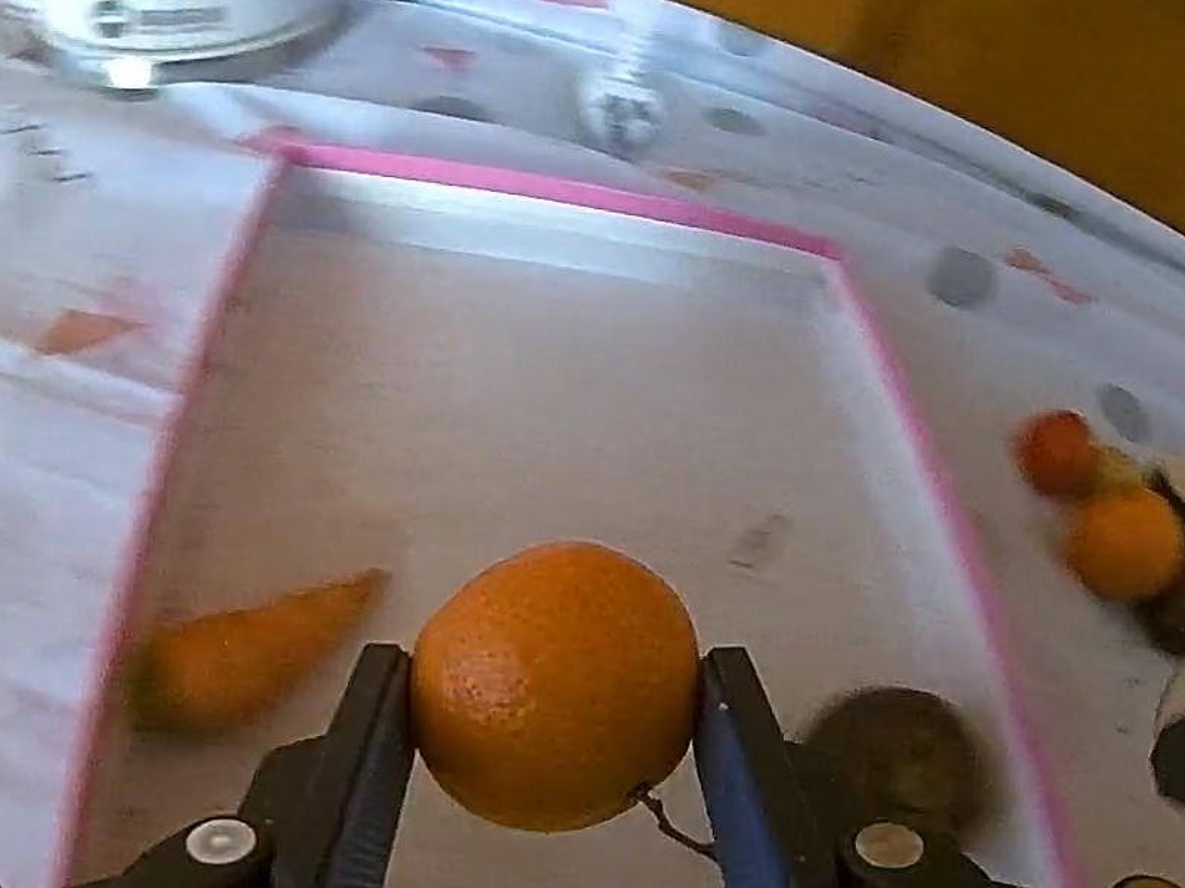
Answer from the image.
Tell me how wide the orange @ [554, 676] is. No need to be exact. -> 0.04 meters.
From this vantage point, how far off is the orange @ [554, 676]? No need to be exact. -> 0.11 meters.
